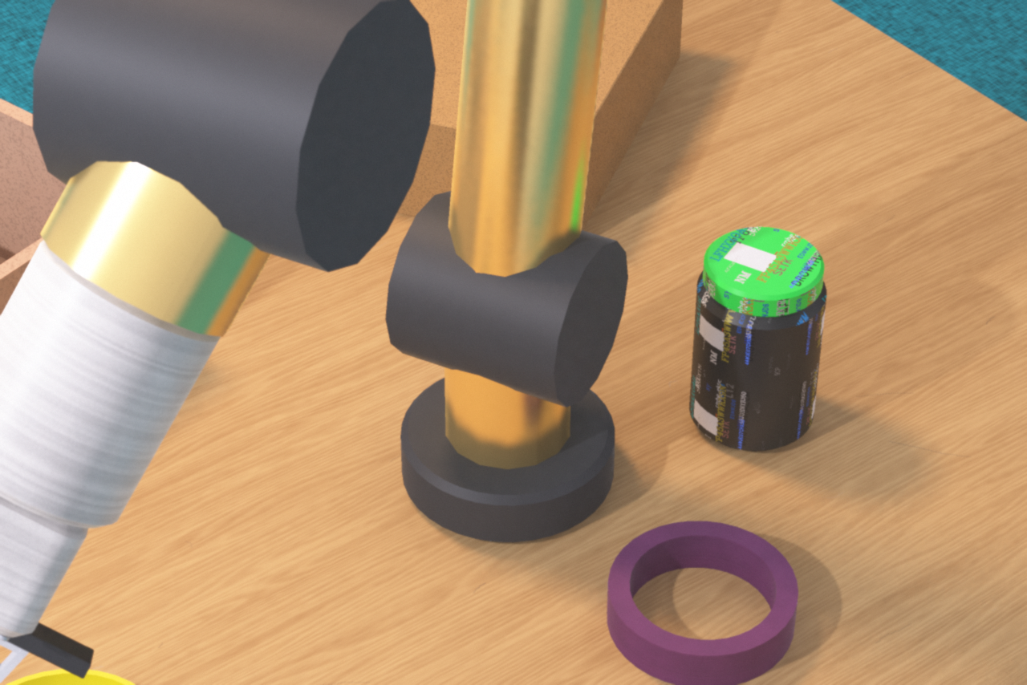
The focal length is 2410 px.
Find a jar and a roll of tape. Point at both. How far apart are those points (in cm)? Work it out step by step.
Jar: at (757, 338), depth: about 130.5 cm
Roll of tape: at (695, 654), depth: about 121.0 cm
Offset in the image plane: about 16.3 cm
Depth offset = 130.5 - 121.0 = 9.5 cm
Straight-line distance = sqrt(offset in the image plane^2 + depth offset^2) = sqrt(16.3^2 + 9.5^2) = 18.9 cm
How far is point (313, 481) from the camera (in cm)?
134.4
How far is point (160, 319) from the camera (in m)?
0.769
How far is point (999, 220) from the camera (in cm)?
153.5
